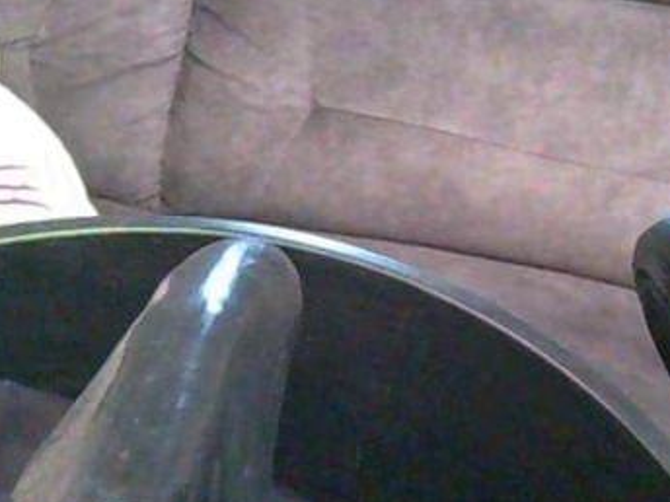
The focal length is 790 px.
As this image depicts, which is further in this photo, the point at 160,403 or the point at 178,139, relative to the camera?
the point at 178,139

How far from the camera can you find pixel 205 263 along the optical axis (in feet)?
0.282

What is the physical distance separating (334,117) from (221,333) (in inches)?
31.84

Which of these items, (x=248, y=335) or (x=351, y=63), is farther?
(x=351, y=63)

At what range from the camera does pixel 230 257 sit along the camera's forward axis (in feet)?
0.288

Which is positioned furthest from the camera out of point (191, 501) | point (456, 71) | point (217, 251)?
point (456, 71)

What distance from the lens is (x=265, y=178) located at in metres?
0.883

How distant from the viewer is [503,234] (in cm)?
87.4

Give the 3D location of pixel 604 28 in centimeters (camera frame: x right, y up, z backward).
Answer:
(29.1, 24.0, -85.8)

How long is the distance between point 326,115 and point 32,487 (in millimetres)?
822

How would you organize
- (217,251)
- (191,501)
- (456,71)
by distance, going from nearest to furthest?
(191,501)
(217,251)
(456,71)

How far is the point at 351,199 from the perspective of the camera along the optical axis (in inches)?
34.50

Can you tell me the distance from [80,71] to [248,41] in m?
0.182

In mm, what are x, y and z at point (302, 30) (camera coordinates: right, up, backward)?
(-34, 236, -866)

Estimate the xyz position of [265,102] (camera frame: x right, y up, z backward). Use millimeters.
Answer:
(-74, 160, -870)

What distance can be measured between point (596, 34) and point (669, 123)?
125 mm

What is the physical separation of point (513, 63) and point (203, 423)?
84.5 centimetres

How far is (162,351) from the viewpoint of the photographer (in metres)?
0.069

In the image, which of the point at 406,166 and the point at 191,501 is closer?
the point at 191,501

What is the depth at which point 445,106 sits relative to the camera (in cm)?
85.7

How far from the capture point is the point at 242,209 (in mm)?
902

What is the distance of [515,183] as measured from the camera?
0.861m

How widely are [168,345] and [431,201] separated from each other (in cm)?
80.9
